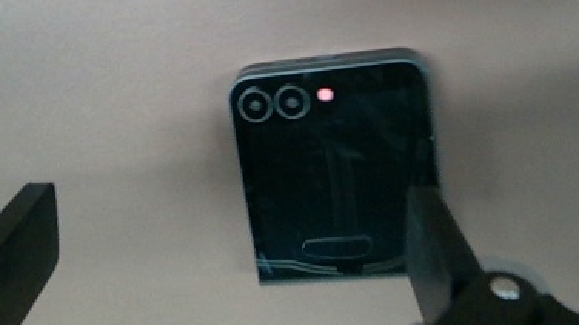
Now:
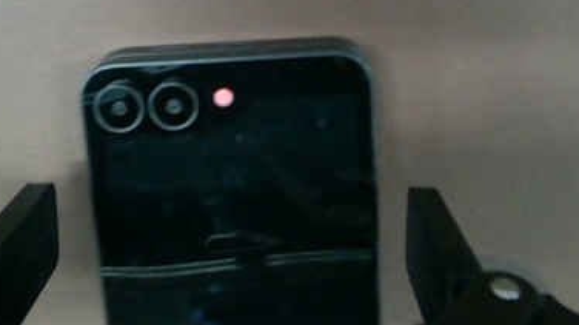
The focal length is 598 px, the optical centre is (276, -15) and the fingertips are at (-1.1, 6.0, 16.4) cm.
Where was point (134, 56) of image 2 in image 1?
[261, 69]
